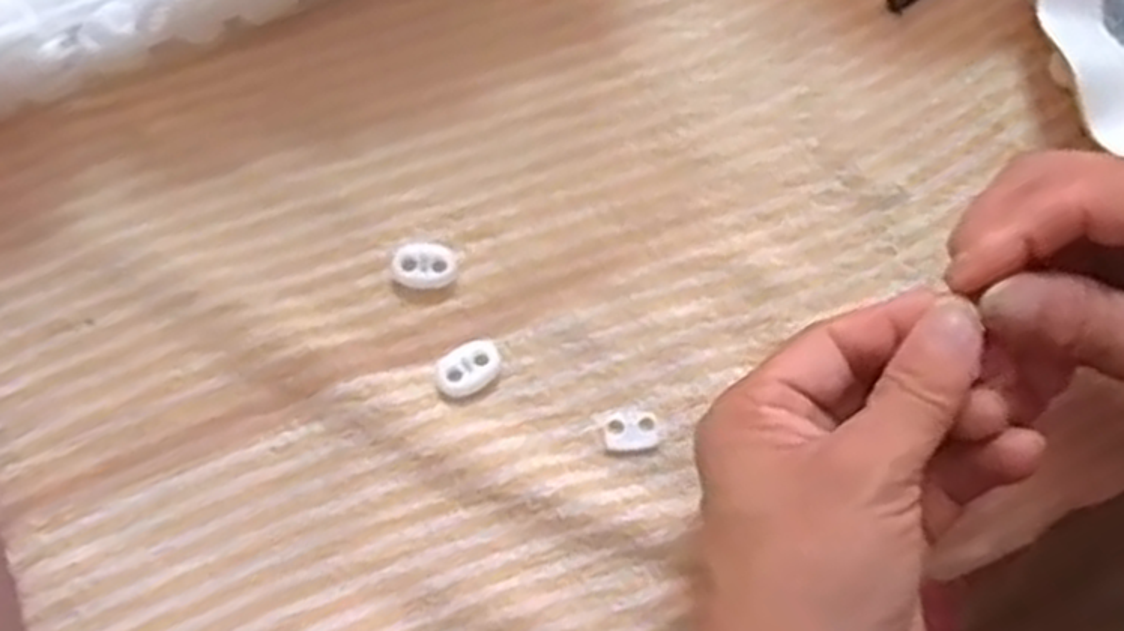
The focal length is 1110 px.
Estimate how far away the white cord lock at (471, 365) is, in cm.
37.0
